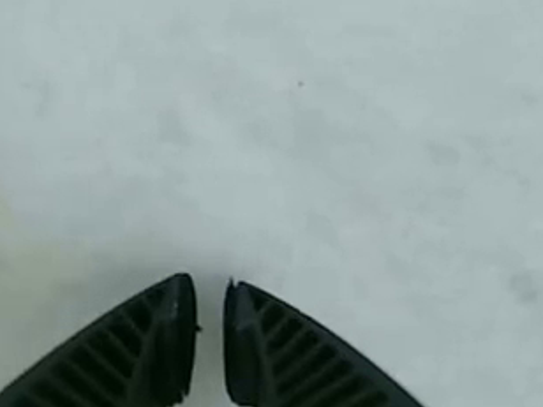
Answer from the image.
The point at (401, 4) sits 12.5 cm from the camera.
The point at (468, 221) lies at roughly 13.9 cm from the camera.
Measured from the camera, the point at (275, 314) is 11.9 cm away.
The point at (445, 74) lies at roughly 13.0 cm from the camera.
